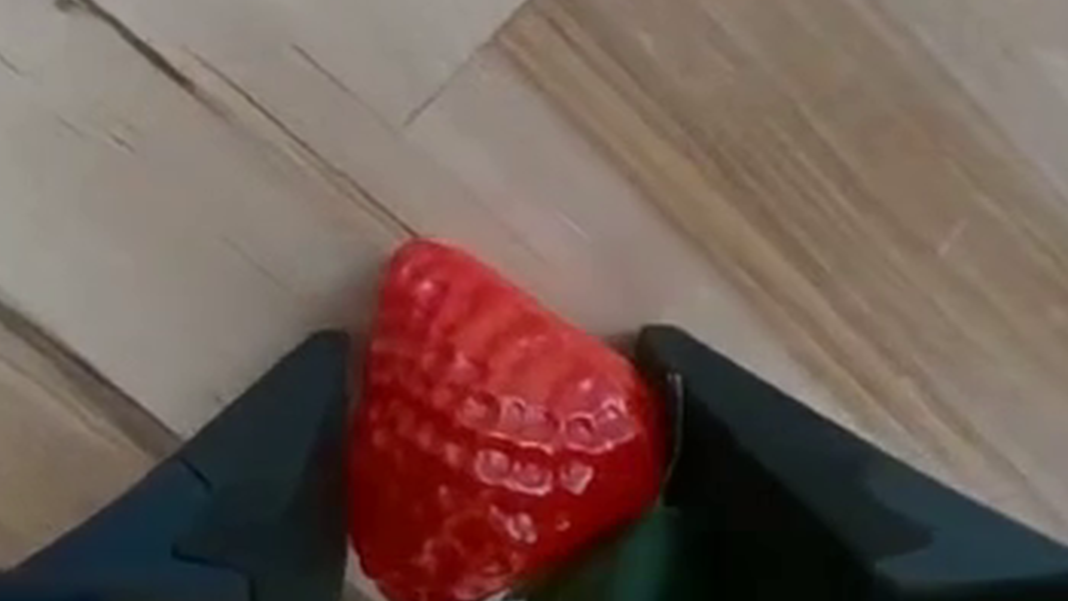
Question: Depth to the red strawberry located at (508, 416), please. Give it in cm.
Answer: It's roughly 8.6cm from the lens.

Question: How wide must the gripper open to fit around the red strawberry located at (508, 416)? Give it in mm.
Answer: I'd say 28mm.

